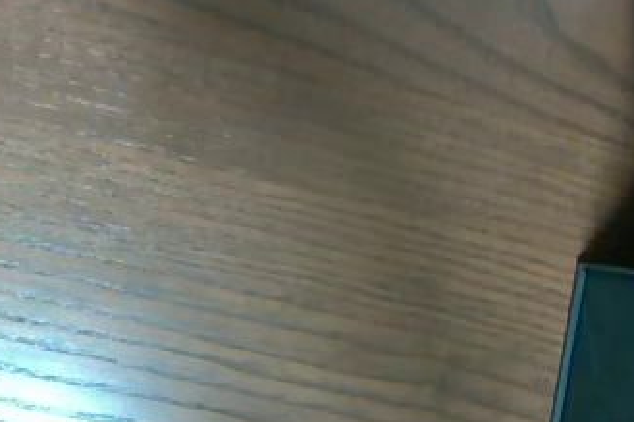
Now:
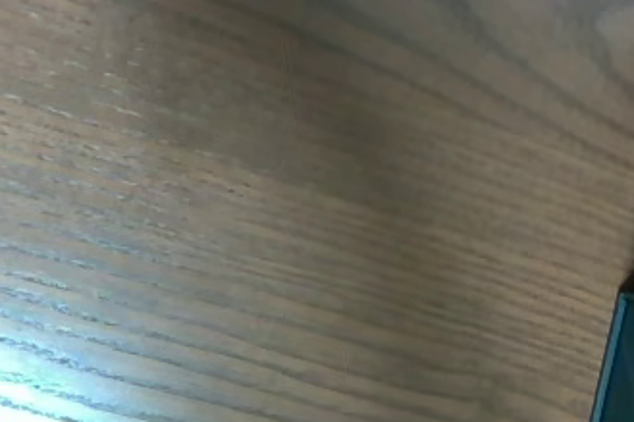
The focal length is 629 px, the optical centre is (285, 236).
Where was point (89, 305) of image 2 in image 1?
[16, 306]
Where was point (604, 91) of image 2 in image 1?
[549, 54]
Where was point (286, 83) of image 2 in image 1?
[206, 66]
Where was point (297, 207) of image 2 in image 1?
[227, 193]
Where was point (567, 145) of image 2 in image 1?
[512, 113]
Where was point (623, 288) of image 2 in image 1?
[581, 258]
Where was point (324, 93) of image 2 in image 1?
[248, 74]
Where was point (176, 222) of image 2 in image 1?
[100, 216]
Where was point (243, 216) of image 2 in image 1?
[171, 206]
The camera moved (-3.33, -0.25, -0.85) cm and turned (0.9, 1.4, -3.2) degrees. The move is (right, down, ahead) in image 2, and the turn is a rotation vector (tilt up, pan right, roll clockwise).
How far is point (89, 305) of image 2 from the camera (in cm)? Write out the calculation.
Match in image 1: (16, 306)
Lens distortion: small
With the camera's turn undone = (16, 306) rotated by (-0.9, -1.4, 3.2) degrees = (-7, 301)
Disparity in x = -7 − 89 = -96 px
Pixels from centre = -7 − 285 = -292 px
Depth = (focal length × move right − pixels from centre × move ahead) ÷ disparity = (629 × (-3.33) − (-292) × (-0.85)) ÷ (-96) = (-2094.57 − 248.2) ÷ (-96) = -2342.77 ÷ (-96) = 24.4 cm
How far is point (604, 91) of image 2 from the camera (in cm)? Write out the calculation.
Match in image 1: (549, 54)
Lens distortion: small
With the camera's turn undone = (549, 54) rotated by (-0.9, -1.4, 3.2) degrees = (539, 81)
Disparity in x = 539 − 604 = -65 px
Pixels from centre = 539 − 285 = 254 px
Depth = (focal length × move right − pixels from centre × move ahead) ÷ disparity = (629 × (-3.33) − 254 × (-0.85)) ÷ (-65) = (-2094.57 − (-215.9)) ÷ (-65) = -1878.67 ÷ (-65) = 28.9 cm
